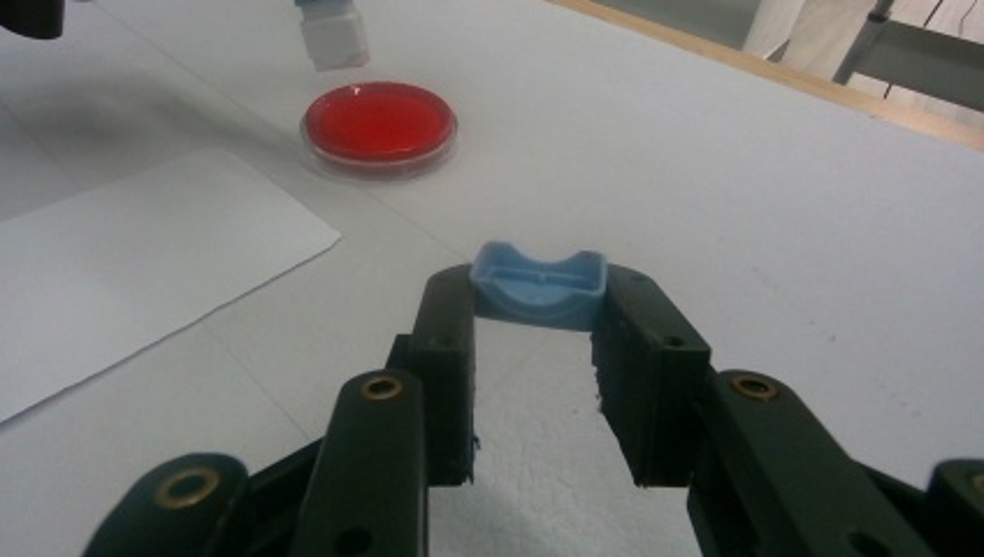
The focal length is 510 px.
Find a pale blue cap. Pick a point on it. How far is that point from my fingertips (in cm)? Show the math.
Where the fingertips would meet: at (531, 307), depth ≈ 11.2 cm
Pale blue cap: at (539, 284), depth ≈ 8.7 cm
Forward = object depth - fingertip depth = 8.7 - 11.2 = -2.5 cm
Right of the fingertips ≈ 0.0 cm
Down from the fingertips ≈ -0.5 cm
Distance = √(forward² + right² + down²) = √((-2.5)² + 0.0² + (-0.5)²) = 2.5 cm
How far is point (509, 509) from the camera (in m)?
0.14
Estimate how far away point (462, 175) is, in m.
0.25
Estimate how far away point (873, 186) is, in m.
0.28
